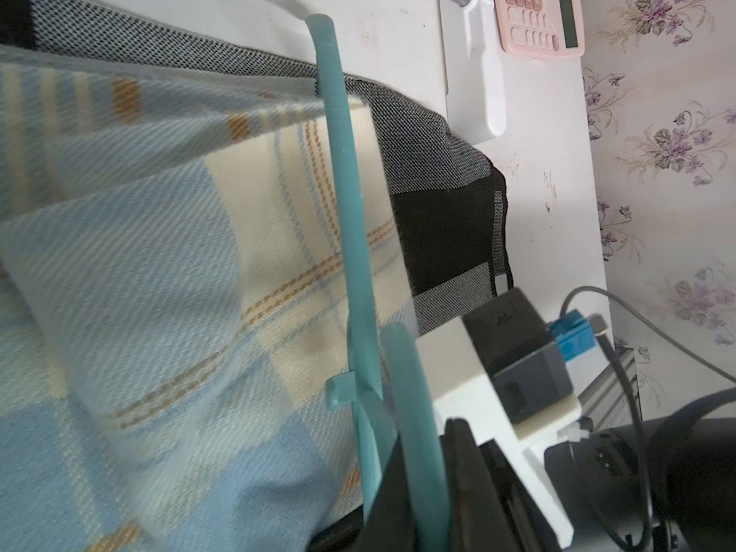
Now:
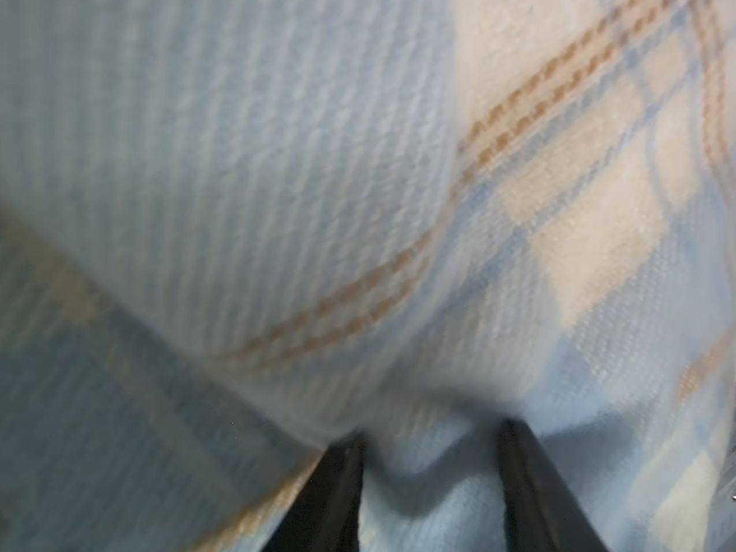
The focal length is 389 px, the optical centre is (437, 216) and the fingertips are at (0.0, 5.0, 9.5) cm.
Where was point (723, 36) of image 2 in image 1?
[373, 272]
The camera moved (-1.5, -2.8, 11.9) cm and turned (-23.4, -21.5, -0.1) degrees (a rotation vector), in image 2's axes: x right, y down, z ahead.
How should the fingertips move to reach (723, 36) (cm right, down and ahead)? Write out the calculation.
Same point in image 1: (373, 272)
Lens distortion: small
With the camera's turn undone = (373, 272) rotated by (23.4, 21.5, 0.1) degrees = (523, 108)
Parallax in x = 523 - 723 = -200 px
Pixels from centre = 523 - 437 = 86 px
Depth = (focal length · move right - pixels from centre · move ahead) / parallax = (389 · (-1.5) - 86 · 11.9) / (-200) = (-583.5 - 1023.4) / (-200) = -1606.9 / (-200) = 8.0 cm
Right of the camera ≈ 5.9 cm
Down from the camera ≈ -3.5 cm
Offset = (right, down, depth) - fingertips = (5.9, -3.5, 8.0) - (0.0, 5.0, 9.5) = (5.9, -8.5, -1.5) cm
Is that point where the fingertips would close? no
